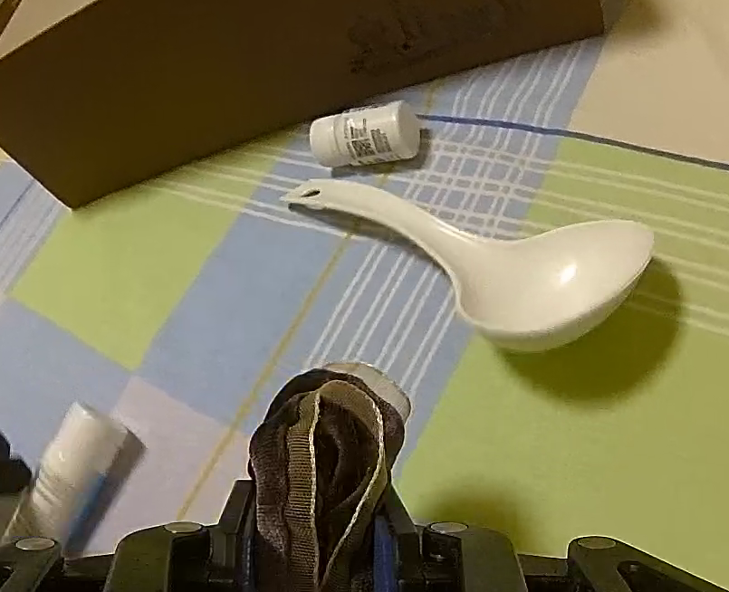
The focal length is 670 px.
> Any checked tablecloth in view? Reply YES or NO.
YES
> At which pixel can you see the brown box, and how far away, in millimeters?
<280, 9>, 292 mm
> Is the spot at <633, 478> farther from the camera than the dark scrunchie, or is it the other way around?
spot at <633, 478>
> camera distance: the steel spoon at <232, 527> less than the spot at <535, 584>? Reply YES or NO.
not in view
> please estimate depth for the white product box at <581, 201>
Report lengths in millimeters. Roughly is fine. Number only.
white product box not found
